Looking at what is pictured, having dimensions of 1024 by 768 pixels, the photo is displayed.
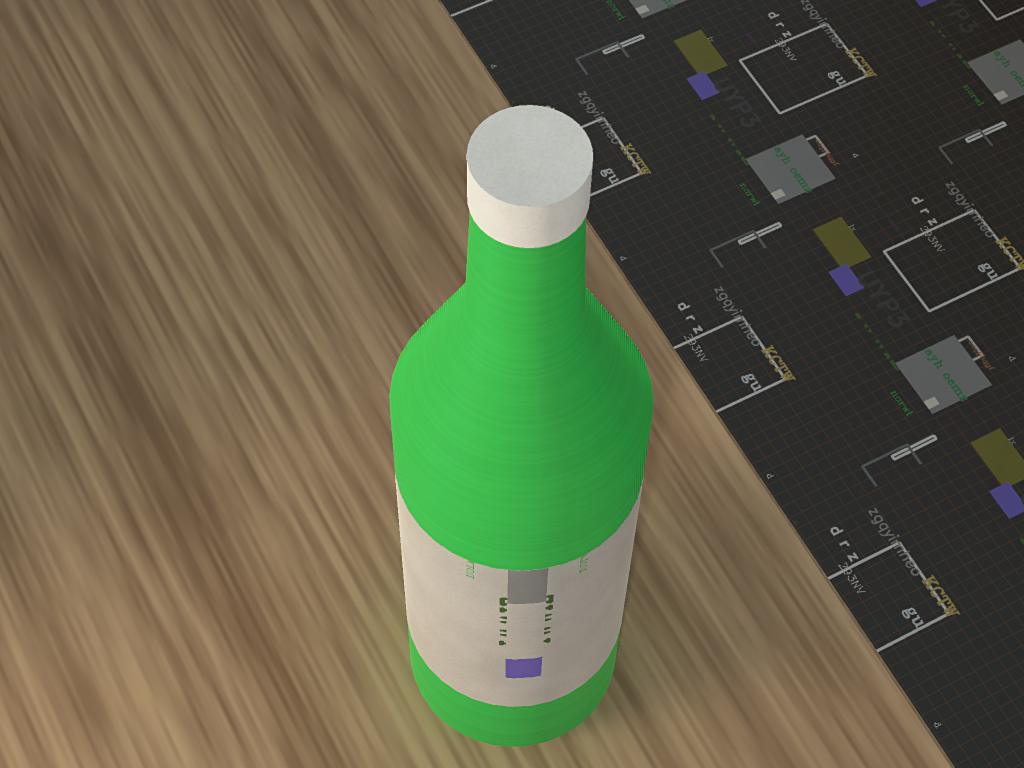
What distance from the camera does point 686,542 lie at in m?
0.75

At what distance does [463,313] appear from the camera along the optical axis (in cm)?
51.8

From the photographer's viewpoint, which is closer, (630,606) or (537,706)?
(537,706)

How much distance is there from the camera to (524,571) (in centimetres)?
57.5

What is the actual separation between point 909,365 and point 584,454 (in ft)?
3.97

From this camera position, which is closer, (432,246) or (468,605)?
(468,605)

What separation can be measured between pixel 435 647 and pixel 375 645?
7.5 cm

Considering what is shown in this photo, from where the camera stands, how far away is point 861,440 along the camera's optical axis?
1.66 m

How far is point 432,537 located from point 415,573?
4.3cm

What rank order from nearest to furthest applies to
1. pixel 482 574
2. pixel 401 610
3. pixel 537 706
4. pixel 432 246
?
pixel 482 574
pixel 537 706
pixel 401 610
pixel 432 246

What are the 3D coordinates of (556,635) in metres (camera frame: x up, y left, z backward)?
(-0.080, -0.014, -0.622)

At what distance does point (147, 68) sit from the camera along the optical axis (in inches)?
33.84

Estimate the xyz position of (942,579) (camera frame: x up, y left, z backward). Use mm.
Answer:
(-160, -352, -1599)

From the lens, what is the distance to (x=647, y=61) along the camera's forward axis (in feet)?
6.13

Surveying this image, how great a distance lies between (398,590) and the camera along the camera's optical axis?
0.73m

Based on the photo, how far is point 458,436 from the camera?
534 mm

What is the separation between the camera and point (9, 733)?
704 mm

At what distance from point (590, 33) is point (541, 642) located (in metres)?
1.33

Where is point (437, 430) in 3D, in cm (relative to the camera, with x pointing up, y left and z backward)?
(-1.3, 2.1, -53.8)

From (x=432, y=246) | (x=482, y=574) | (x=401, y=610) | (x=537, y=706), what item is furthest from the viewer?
(x=432, y=246)

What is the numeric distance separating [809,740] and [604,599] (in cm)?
13.0

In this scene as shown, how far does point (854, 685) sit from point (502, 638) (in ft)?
0.54
